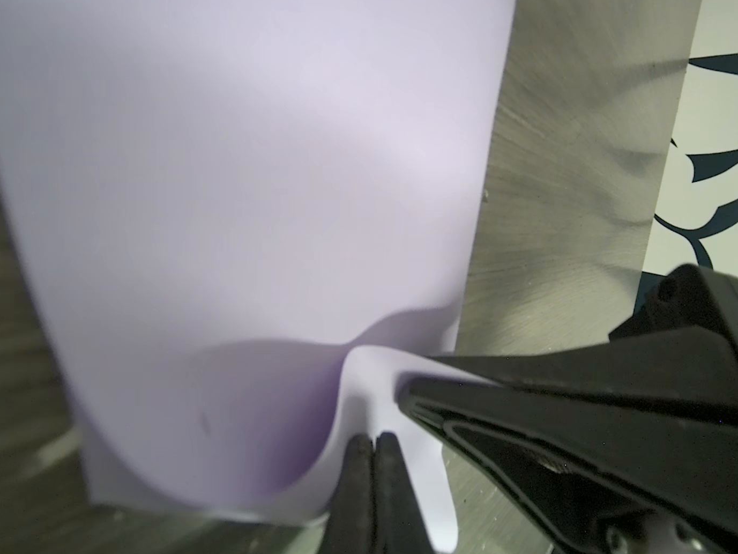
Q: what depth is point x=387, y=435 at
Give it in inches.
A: Depth: 3.6 in.
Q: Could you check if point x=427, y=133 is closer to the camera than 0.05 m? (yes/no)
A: No
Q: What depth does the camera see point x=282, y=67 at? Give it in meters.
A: I'd estimate 0.057 m.
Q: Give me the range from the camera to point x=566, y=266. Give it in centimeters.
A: I'd estimate 22.3 cm.
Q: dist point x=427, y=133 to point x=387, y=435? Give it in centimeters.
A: It's about 7.0 cm.
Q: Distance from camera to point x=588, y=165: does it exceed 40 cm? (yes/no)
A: No
